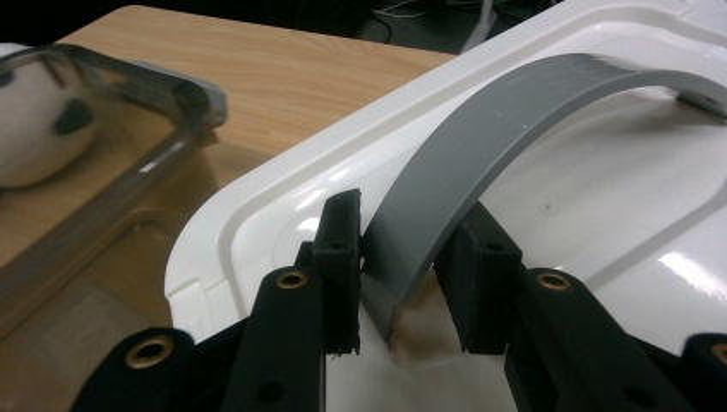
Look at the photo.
> I need to know: is the spot at [333, 78] nearer the camera than the spot at [211, 19] is? Answer in JSON.
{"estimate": true}
> What's the distance from my viewpoint to the spot at [364, 60] (millimeters)? Answer in JSON.
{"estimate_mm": 426}
> For this image, is the camera closer to the spot at [309, 54] or not, when compared with the spot at [494, 301]? Answer in JSON.
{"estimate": false}
> Is the spot at [378, 24] less than 1000 mm away from where the picture was taken? Answer in JSON.
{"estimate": false}
> Please tell me the depth of the spot at [288, 136] as seen from the camera. Give it in millimeters. Answer in JSON.
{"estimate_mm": 351}
> Can you measure the spot at [378, 24] to the spot at [288, 136] (millimeters)? Answer in JSON.
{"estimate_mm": 1688}
